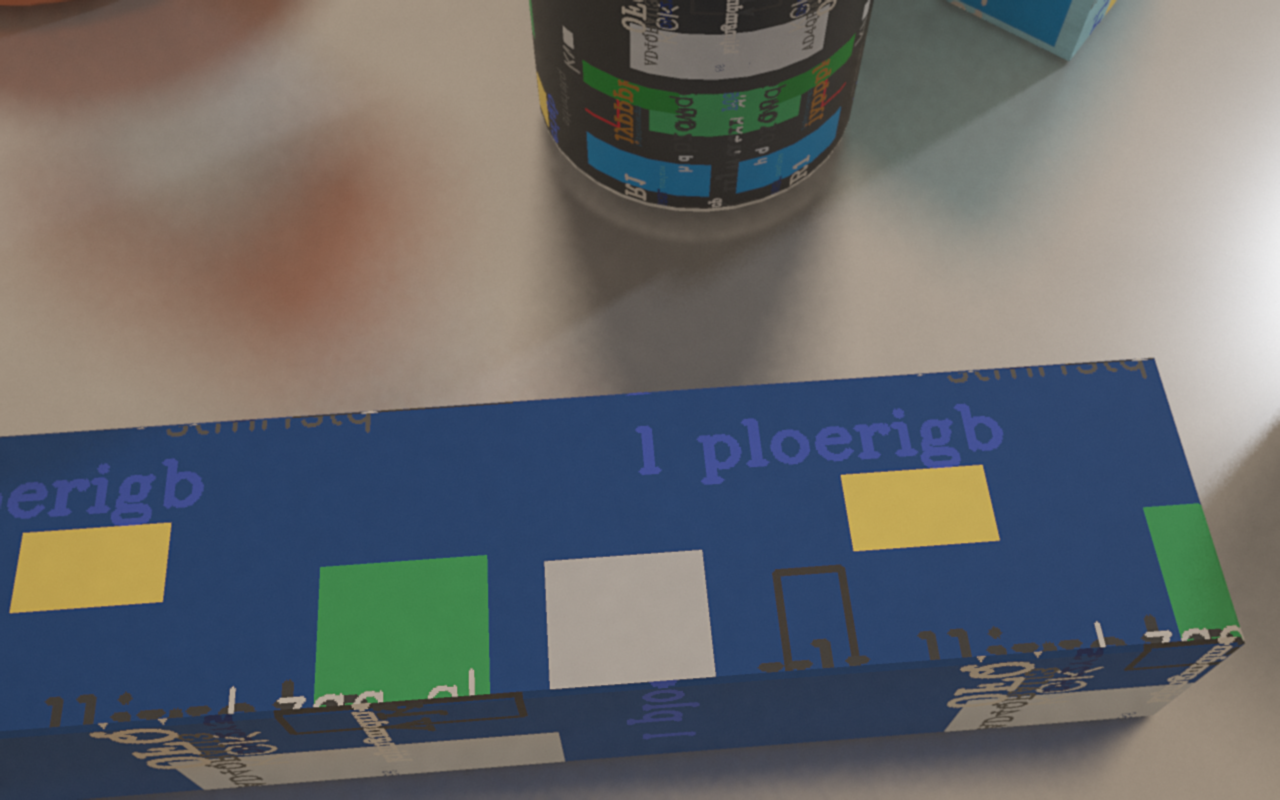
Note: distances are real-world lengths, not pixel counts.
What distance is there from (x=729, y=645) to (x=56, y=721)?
0.091 metres

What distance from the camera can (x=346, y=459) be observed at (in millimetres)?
189

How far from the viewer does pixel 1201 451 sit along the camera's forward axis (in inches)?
9.13

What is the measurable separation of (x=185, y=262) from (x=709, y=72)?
0.111 metres

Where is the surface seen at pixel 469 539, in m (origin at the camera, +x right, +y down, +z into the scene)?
(-0.024, 0.020, 0.183)

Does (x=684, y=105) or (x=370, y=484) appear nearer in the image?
(x=370, y=484)

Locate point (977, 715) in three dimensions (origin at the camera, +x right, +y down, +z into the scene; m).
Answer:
(0.052, 0.049, 0.199)

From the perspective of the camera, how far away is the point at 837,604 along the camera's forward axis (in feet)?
0.584

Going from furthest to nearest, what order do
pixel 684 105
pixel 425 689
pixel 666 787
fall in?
pixel 684 105 → pixel 666 787 → pixel 425 689

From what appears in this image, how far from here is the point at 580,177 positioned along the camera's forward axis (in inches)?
10.35

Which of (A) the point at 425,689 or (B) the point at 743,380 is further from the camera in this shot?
(B) the point at 743,380

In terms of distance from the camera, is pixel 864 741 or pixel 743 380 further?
pixel 743 380

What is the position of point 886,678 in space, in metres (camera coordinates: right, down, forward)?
(0.034, 0.039, 0.177)

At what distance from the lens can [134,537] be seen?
0.601 ft

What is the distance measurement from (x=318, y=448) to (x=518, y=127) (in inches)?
4.12

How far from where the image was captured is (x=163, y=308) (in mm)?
248

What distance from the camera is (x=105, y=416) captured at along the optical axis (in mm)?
236

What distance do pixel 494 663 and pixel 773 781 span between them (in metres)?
0.056

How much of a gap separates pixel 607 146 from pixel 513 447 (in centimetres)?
7.9

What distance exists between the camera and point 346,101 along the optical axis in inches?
10.75

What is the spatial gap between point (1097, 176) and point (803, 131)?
6.6cm

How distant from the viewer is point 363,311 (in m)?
0.247

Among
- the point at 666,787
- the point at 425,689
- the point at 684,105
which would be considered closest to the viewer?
the point at 425,689
